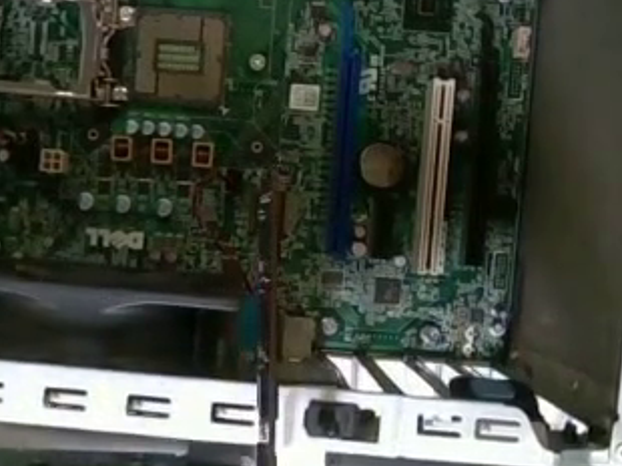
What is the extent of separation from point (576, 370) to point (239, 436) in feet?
0.510

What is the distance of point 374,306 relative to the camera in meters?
0.369

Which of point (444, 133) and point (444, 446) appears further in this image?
point (444, 133)

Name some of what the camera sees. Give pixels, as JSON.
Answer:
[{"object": "ram", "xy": [263, 366]}]

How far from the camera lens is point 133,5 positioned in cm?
35.3

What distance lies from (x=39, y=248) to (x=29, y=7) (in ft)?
0.359

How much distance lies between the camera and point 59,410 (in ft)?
0.655

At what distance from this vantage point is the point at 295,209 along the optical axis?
1.194 feet

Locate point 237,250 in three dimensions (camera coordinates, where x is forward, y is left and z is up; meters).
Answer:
(0.361, 0.034, -0.008)

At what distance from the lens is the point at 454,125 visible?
365 millimetres

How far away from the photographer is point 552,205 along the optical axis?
0.344 m

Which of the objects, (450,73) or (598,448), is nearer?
(598,448)

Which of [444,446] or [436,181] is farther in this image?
[436,181]

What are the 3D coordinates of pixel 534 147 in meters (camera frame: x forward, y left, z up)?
(0.368, -0.098, 0.038)

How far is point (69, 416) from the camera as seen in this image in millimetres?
200

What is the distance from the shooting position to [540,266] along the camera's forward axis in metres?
0.350

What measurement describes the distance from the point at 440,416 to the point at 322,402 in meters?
0.031

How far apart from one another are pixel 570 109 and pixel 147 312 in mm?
201
